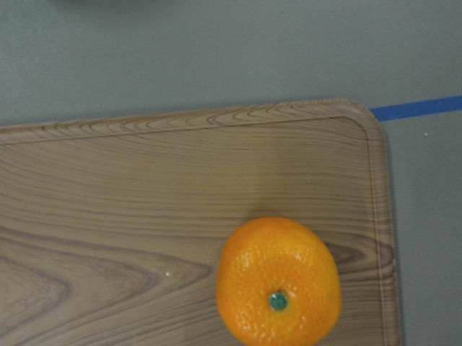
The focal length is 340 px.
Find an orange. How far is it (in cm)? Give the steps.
Position in the image: (279, 298)
Endpoints: (217, 281), (339, 281)
Span in pixels = 339 − 217 = 122 px
Physical span ≈ 6.5 cm
Distance = focal length × physical span ÷ span in pixels = 340 × 6.5 ÷ 122 = 18.1 cm
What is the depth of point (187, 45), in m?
0.24
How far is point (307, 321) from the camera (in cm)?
16.9
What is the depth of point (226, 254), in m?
0.19
